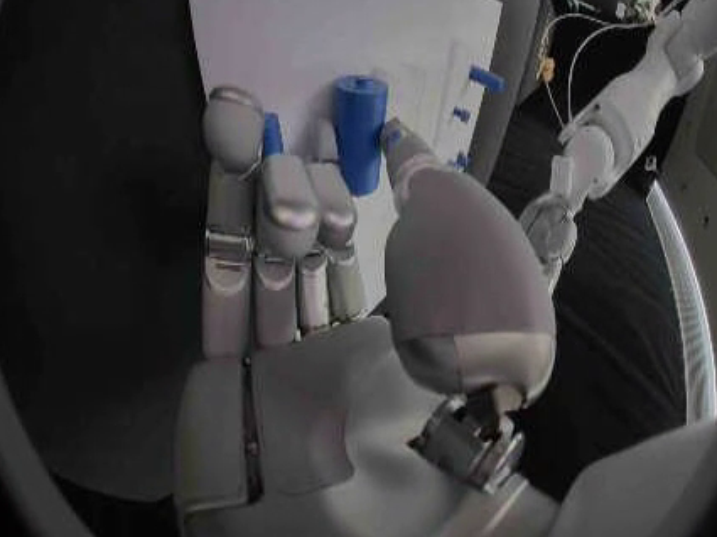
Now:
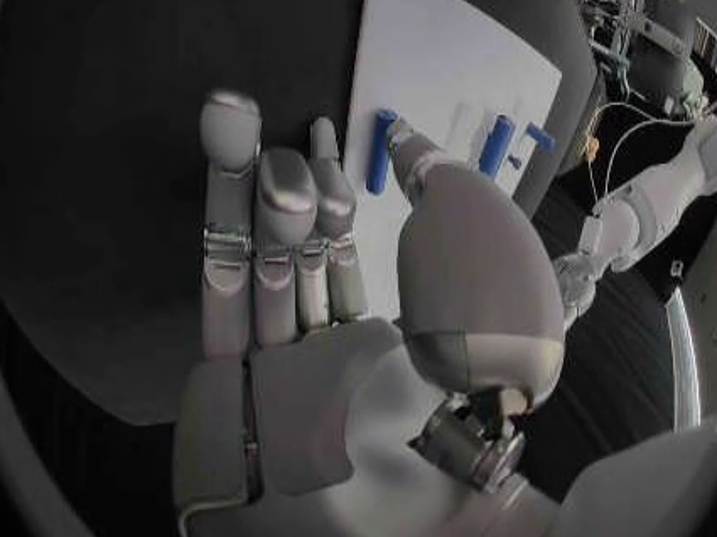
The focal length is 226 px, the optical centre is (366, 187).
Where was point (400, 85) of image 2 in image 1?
[273, 87]
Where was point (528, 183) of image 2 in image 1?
[485, 127]
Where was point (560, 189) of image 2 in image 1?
[520, 115]
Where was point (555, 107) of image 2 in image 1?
[500, 40]
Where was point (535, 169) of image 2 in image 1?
[488, 115]
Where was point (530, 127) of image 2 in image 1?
[475, 71]
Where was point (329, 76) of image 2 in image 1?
[175, 120]
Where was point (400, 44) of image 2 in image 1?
[257, 36]
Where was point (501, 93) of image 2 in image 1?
[429, 44]
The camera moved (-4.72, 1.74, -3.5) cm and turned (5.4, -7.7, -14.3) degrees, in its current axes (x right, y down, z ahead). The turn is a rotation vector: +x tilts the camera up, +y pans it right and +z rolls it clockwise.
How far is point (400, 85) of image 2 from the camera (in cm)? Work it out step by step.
Same point in image 1: (273, 87)
Lens distortion: too large to triangulate
Depth ≈ 15.3 cm
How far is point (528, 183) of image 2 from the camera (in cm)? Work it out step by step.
Same point in image 1: (485, 127)
Lens distortion: too large to triangulate
Depth ≈ 45.3 cm
